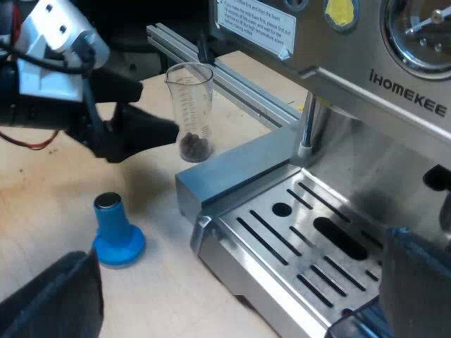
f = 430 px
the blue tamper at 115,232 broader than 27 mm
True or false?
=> true
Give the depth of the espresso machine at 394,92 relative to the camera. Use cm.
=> 19 cm
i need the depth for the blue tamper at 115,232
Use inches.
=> 16 in
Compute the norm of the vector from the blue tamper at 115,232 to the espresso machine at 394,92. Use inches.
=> 12 in
